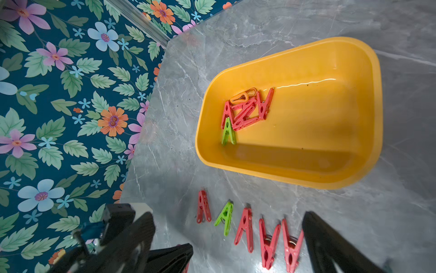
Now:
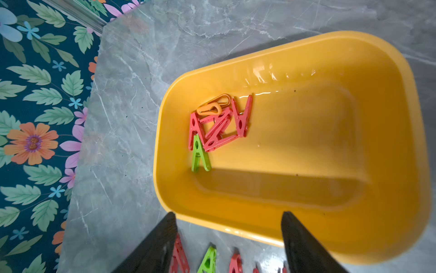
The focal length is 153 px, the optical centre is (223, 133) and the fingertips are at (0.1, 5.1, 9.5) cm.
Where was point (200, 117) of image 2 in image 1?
[232, 104]
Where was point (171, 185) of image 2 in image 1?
[207, 150]
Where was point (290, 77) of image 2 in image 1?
[303, 74]
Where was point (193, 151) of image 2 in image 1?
[224, 130]
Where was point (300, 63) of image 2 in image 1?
[310, 62]
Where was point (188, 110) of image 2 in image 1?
[224, 99]
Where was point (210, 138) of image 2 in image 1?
[238, 120]
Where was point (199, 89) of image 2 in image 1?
[233, 84]
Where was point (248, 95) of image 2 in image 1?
[270, 88]
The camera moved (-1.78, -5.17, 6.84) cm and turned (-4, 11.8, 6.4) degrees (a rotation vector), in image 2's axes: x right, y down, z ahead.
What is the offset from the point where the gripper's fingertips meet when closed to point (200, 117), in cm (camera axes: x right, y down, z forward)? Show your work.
In image 1: (232, 104)
Lens distortion: small, but non-square pixels can throw off triangulation
Estimated depth ≈ 25.1 cm
Right of the camera ≈ -3.8 cm
Down from the camera ≈ -2.4 cm
Offset = (right, down, depth) - fingertips = (-3.8, -2.4, 25.1) - (0.1, 5.1, 9.5) = (-3.9, -7.5, 15.6) cm
Would the fingertips close on that exact spot? no
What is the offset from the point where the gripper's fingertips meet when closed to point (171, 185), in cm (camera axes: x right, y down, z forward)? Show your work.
In image 1: (207, 150)
Lens distortion: small
Corrected for the turn = (207, 150) rotated by (4, -11.8, -6.4) degrees = (176, 143)
Disparity in y = 143 - 185 = -42 px
Pixels from centre = 143 - 133 = 10 px
Depth = (focal length · move down - pixels from centre · move ahead) / disparity = (153 · (-5.17) - 10 · 6.84) / (-42) = (-791.01 - 68.4) / (-42) = -859.41 / (-42) = 20.5 cm
Right of the camera ≈ -7.0 cm
Down from the camera ≈ 6.5 cm
Offset = (right, down, depth) - fingertips = (-7.0, 6.5, 20.5) - (0.1, 5.1, 9.5) = (-7.1, 1.4, 11.0) cm
Would the fingertips close on that exact spot? no
